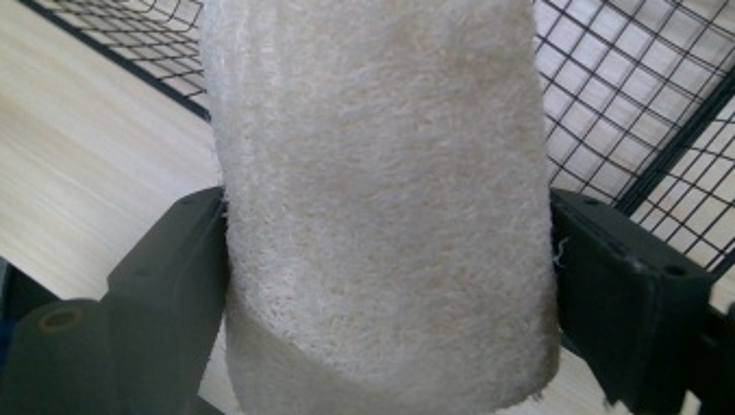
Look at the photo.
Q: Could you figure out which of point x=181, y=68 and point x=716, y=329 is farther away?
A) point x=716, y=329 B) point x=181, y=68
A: B) point x=181, y=68
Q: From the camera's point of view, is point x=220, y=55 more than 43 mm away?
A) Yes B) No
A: A) Yes
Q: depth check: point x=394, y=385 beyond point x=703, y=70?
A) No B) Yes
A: A) No
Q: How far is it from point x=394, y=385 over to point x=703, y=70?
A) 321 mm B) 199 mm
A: B) 199 mm
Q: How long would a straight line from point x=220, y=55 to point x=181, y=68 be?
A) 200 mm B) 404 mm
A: A) 200 mm
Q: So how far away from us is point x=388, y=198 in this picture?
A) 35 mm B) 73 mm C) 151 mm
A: B) 73 mm
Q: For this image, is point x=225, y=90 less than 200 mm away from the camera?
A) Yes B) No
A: A) Yes
